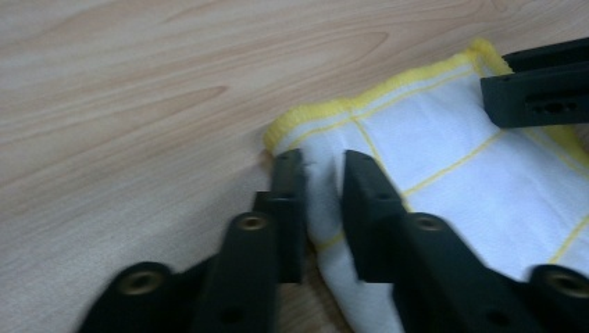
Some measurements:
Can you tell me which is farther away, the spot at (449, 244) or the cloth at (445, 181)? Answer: Of the spot at (449, 244) and the cloth at (445, 181), the more remote from the camera is the cloth at (445, 181).
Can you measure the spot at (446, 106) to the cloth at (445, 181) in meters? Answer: Measured point to point, the spot at (446, 106) and the cloth at (445, 181) are 0.042m apart.
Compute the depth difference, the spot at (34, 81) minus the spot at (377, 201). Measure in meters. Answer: Relative to the spot at (377, 201), the spot at (34, 81) is further back by 0.042m.
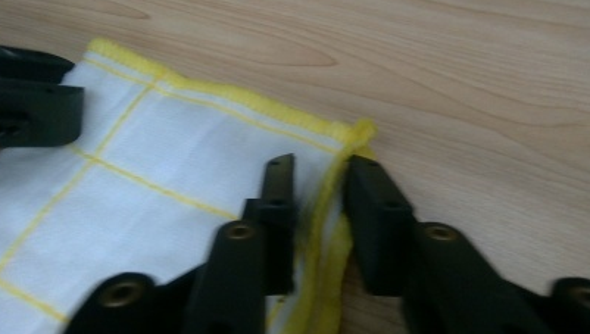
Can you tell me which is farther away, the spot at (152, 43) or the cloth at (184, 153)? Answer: Of the spot at (152, 43) and the cloth at (184, 153), the more remote from the camera is the spot at (152, 43).
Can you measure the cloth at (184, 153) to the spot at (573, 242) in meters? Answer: Measured point to point, the cloth at (184, 153) and the spot at (573, 242) are 0.128m apart.
